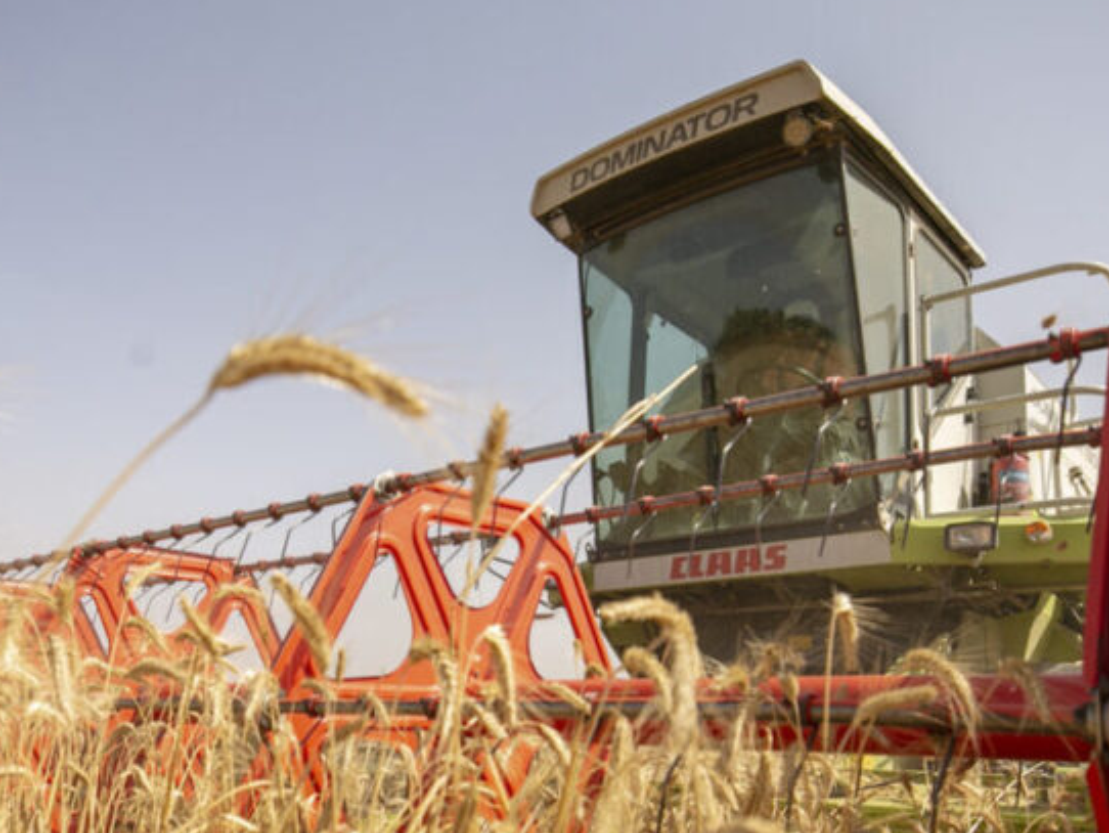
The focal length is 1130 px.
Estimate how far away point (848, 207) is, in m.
3.805
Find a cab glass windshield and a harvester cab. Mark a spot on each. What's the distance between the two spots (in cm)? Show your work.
Cab glass windshield: pixel (725, 346), depth ≈ 416.2 cm
Harvester cab: pixel (811, 310), depth ≈ 395.5 cm
Difference across the image ≈ 26.7 cm
Depth difference = 416.2 − 395.5 = 20.7 cm
Straight-line distance = √(difference across the image² + depth difference²) = √(26.7² + 20.7²) = 33.8 cm
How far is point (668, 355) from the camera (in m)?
4.332
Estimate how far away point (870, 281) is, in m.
3.876
